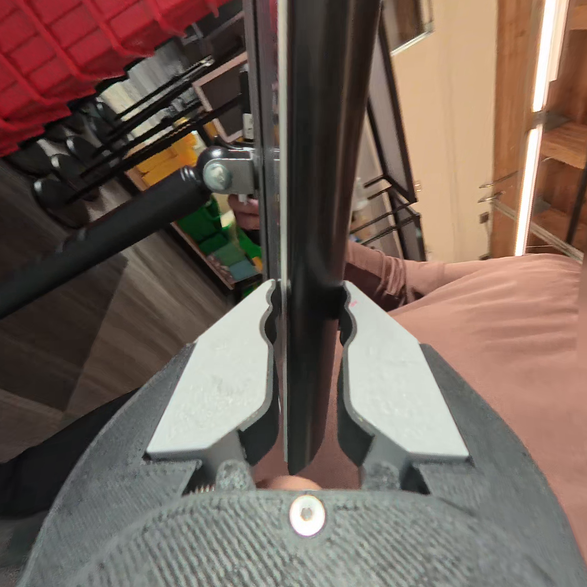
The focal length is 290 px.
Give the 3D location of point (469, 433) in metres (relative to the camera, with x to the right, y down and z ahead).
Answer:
(0.040, 0.033, 0.062)

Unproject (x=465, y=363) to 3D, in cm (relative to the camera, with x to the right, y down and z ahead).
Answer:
(18.7, 7.8, 29.8)

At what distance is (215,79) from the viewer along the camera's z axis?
125.6 cm

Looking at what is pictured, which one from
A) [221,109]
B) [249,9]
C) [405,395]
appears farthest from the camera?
[221,109]

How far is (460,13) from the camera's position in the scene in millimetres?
2245

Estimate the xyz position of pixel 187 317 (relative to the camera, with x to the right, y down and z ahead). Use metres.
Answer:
(-0.679, 0.173, 1.941)

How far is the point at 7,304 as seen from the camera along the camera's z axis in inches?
10.64

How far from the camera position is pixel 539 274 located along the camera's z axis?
359mm

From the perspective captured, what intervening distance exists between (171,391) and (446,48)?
3234 millimetres

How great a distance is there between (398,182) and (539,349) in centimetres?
255.4

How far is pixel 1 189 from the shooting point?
3.984 ft

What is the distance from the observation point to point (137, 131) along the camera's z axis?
2.453 meters

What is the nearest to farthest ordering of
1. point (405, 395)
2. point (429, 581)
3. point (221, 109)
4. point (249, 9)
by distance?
point (429, 581) → point (405, 395) → point (249, 9) → point (221, 109)

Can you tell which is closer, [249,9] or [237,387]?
[237,387]

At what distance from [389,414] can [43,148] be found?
6.411ft

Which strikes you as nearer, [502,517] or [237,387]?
[502,517]

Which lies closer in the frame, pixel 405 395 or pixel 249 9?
pixel 405 395

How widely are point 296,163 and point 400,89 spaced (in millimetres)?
3026

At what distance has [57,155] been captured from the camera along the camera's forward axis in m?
1.545

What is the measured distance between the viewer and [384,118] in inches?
85.06

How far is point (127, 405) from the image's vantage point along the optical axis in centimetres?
7.4

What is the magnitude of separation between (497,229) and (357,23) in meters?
4.247

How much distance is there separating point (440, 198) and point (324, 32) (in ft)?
11.782
